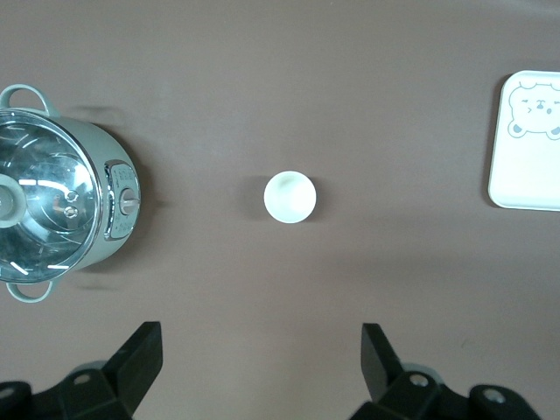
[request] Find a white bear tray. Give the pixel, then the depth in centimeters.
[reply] (528, 176), 56.0 cm
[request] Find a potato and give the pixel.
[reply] I don't see a potato.
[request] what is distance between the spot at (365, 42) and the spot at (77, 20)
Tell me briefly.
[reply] From the spot at (365, 42) to the spot at (77, 20) it is 48.1 cm.
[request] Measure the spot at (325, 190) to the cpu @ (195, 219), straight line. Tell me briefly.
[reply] I can't find the cpu in this picture.
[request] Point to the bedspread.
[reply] This photo doesn't show any bedspread.
